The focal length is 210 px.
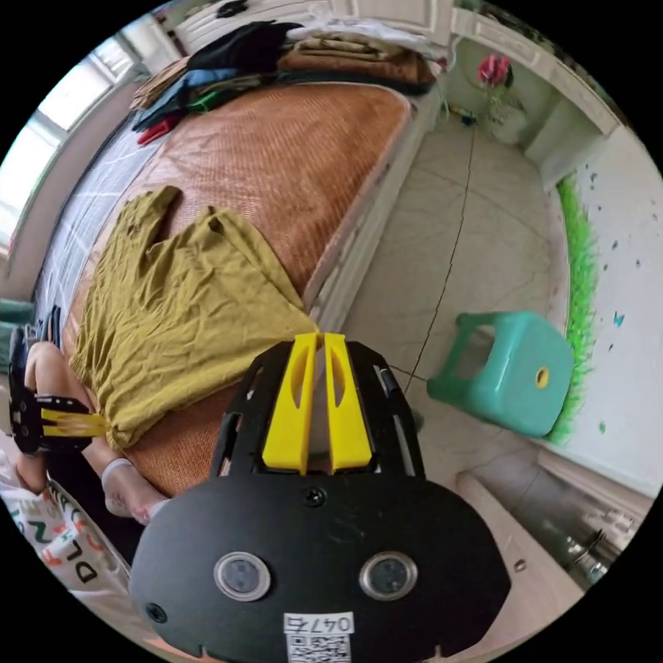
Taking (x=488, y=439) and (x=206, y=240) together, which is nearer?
(x=206, y=240)

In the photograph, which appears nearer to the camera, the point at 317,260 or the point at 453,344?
the point at 317,260

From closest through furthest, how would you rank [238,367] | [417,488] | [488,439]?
[417,488]
[238,367]
[488,439]

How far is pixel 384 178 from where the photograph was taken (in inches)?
11.16

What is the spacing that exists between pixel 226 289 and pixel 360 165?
26.9cm

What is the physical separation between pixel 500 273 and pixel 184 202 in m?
1.143

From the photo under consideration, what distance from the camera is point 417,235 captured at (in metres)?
0.787

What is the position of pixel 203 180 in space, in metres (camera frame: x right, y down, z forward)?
(-0.244, -0.291, 0.287)

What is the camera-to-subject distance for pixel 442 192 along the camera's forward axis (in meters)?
0.792

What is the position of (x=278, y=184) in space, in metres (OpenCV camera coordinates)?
(-0.078, -0.221, 0.259)

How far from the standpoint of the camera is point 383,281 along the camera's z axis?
0.785 meters

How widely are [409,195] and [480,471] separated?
134.3 cm

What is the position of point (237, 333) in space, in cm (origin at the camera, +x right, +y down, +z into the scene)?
(-10.9, 0.2, 22.7)

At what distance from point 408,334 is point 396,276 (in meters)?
0.233

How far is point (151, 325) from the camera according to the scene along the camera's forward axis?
0.232 m

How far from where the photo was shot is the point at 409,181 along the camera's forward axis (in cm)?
80.9

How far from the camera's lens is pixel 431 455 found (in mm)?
721

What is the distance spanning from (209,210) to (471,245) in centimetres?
98.3

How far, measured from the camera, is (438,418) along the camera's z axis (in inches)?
28.67

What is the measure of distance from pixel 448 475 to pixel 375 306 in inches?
32.62

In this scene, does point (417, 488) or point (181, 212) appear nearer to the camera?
point (417, 488)

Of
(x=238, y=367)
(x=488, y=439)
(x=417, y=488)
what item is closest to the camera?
(x=417, y=488)

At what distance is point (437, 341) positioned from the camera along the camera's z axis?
2.455ft
